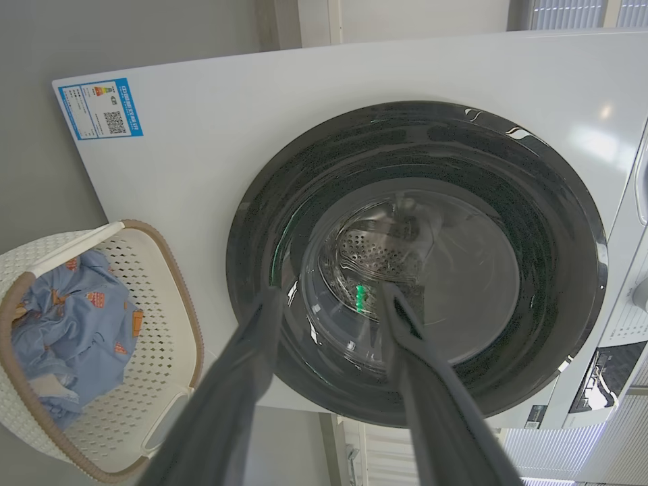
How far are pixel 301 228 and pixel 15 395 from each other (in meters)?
0.31

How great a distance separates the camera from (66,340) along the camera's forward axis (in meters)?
0.36

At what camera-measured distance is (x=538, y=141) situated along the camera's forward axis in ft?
0.96

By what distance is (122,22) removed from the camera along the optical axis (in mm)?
502

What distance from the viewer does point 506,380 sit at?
440 millimetres

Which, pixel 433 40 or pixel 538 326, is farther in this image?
pixel 538 326

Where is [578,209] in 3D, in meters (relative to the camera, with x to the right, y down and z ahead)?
(0.252, -0.033, 0.317)

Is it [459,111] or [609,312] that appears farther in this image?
[609,312]

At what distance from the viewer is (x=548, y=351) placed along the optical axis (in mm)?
401

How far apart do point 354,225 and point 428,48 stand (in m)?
0.23

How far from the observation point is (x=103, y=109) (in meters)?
0.39

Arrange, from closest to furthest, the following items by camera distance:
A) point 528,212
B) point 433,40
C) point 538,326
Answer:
point 433,40, point 528,212, point 538,326

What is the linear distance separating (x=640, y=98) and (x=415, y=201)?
0.779 feet

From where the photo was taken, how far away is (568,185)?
308mm

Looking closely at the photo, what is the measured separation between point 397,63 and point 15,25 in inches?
16.96

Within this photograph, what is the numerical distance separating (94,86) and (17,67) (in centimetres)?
9.1

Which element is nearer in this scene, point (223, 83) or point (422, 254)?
point (223, 83)

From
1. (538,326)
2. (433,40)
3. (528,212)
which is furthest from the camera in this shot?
(538,326)

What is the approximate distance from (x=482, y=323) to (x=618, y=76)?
1.049ft

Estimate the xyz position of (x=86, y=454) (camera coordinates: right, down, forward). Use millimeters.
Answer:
(-279, 249, 392)

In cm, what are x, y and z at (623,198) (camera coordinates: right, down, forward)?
(31.6, -4.7, 33.1)

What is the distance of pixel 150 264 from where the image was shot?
18.28 inches

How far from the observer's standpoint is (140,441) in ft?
1.38
